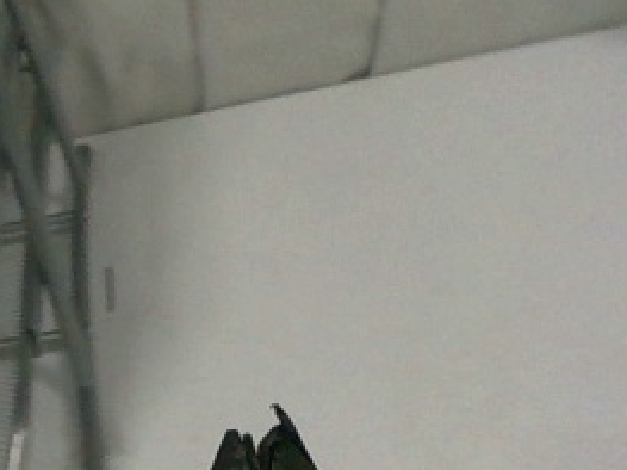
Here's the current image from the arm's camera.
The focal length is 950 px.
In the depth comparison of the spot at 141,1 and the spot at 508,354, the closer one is the spot at 508,354.
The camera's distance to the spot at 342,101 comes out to 67.6 centimetres.
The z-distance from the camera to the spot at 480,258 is 54.8 centimetres.
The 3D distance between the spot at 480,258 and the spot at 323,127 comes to 16.1 centimetres.
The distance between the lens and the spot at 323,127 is 65.4 centimetres.
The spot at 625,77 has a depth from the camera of 68.9 centimetres.
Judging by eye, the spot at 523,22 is 63.6 centimetres from the camera.
